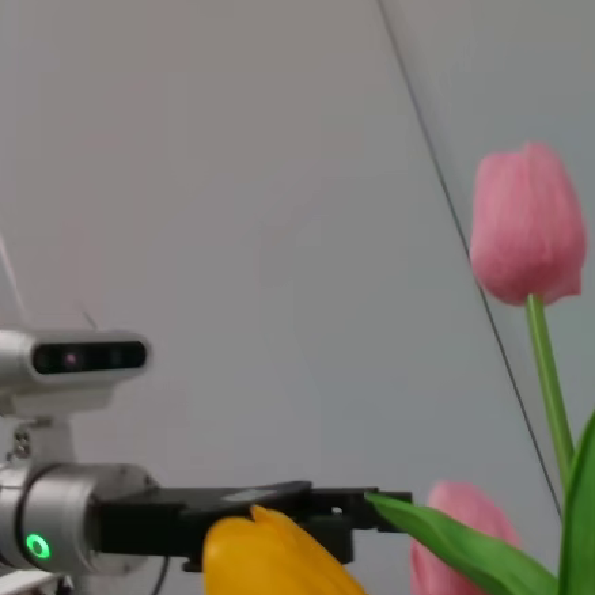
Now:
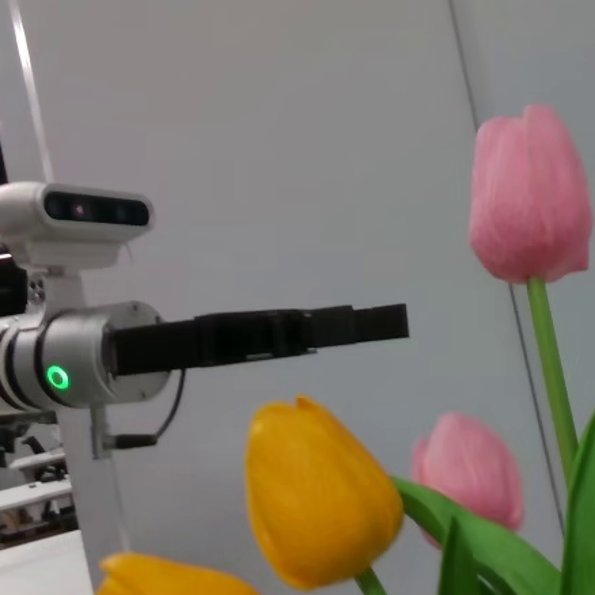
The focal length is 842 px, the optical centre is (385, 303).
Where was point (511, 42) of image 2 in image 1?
[463, 77]
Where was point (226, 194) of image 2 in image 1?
[193, 262]
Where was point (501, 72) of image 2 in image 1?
[457, 107]
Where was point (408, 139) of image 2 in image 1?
[372, 184]
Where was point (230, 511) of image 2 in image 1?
hidden
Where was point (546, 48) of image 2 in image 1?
[499, 79]
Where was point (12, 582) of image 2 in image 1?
out of view
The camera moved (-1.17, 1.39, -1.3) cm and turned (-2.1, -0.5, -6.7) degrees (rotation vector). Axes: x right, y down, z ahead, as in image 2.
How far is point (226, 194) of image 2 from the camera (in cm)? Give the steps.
Match in image 1: (193, 262)
Lens distortion: small
Corrected for the turn = (193, 262) rotated by (2.1, 0.5, 6.7) degrees = (208, 209)
Disparity in x = 208 - 226 = -18 px
Pixels from centre = 208 - 385 = -177 px
Depth = (focal length · move right - pixels from centre · move ahead) / disparity = (842 · (-1.17) - (-177) · (-1.3)) / (-18) = (-985.14 - 230.1) / (-18) = -1215.24 / (-18) = 67.5 cm
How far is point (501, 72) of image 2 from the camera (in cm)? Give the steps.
Match in image 1: (457, 107)
Lens distortion: small
Corrected for the turn = (457, 107) rotated by (2.1, 0.5, 6.7) degrees = (490, 84)
Disparity in y = 84 - 72 = 12 px
Pixels from centre = 84 - 303 = -219 px
Depth = (focal length · move down - pixels from centre · move ahead) / disparity = (842 · 1.39 - (-219) · (-1.3)) / 12 = (1170.38 - 284.7) / 12 = 885.68 / 12 = 73.8 cm
